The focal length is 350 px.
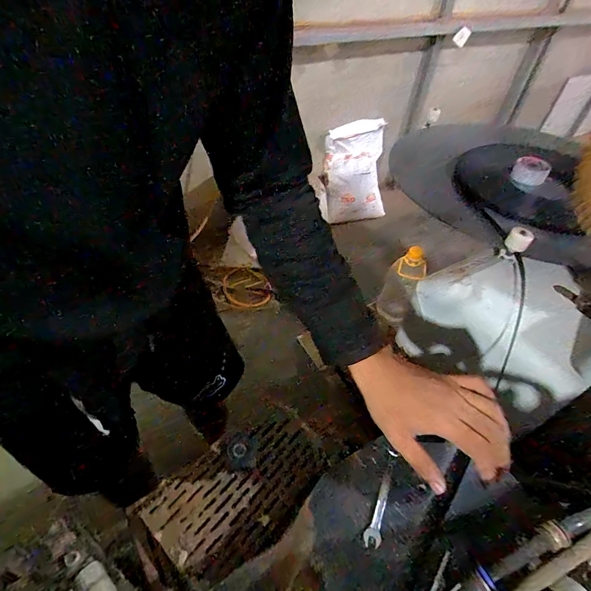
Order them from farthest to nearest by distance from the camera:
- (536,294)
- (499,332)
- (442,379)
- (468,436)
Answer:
(536,294), (499,332), (442,379), (468,436)

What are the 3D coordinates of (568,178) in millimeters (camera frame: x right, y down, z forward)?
(663, -285, 844)

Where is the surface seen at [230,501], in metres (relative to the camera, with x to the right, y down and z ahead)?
(-0.082, 0.260, 0.451)

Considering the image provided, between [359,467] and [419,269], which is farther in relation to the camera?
[419,269]

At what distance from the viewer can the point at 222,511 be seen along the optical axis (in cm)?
44.2

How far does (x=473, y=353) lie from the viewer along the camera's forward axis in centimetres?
72.0

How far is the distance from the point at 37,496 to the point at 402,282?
747 mm

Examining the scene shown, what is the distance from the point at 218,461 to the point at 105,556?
15.0 cm

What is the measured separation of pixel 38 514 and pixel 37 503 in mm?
11

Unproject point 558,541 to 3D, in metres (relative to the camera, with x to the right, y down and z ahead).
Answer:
(0.184, 0.172, 0.249)

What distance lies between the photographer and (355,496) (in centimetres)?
41.0

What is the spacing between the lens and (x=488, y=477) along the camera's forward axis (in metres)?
0.346

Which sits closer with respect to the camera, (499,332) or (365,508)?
(365,508)

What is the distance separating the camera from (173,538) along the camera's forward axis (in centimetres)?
41.6

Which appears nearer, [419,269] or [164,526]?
[164,526]

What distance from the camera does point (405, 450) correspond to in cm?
38.1

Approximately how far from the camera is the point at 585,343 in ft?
2.320

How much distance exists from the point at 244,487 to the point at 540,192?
100.8 cm

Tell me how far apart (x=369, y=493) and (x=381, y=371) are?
0.140 m

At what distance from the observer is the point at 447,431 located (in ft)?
1.191

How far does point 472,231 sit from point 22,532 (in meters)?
0.947

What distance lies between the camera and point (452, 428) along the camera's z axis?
361 mm

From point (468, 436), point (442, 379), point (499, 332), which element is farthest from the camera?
point (499, 332)
